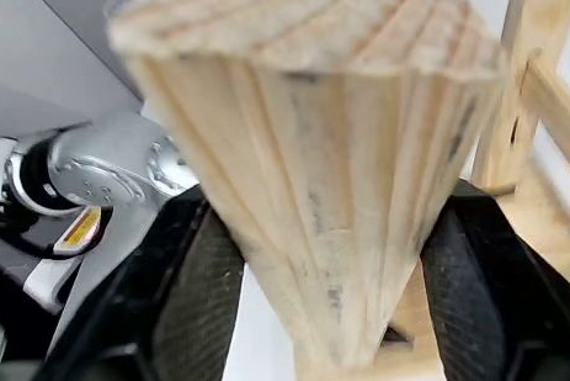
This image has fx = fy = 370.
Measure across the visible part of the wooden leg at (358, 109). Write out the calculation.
Real size ≈ 5.5 cm
Edges: (209, 200), (488, 31)
Size in the image = sqrt((488 - 209)^2 + (200 - 31)^2) = 326 px
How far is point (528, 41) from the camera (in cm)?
23.5
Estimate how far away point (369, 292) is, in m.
0.09
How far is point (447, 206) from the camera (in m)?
0.07
